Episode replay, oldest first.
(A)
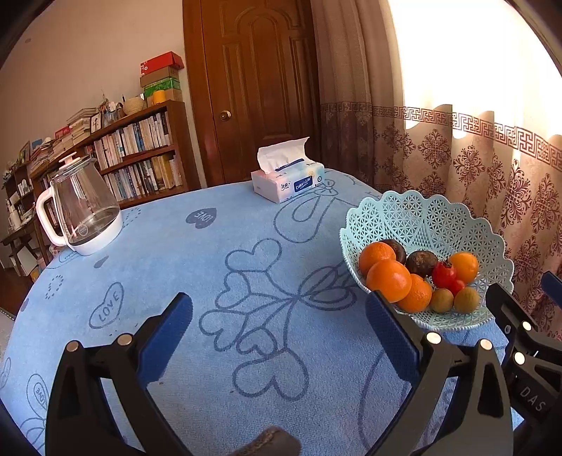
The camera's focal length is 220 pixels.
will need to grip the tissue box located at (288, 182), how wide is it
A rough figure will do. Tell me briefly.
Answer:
Roughly 0.13 metres.
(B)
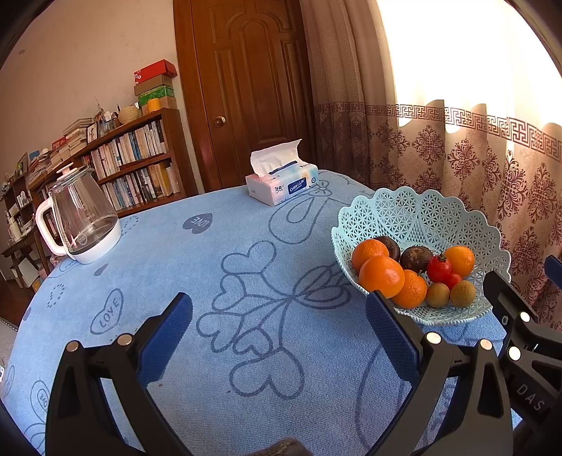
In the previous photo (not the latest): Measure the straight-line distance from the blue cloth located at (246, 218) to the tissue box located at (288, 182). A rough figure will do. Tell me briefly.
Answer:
Around 0.10 metres, point to point.
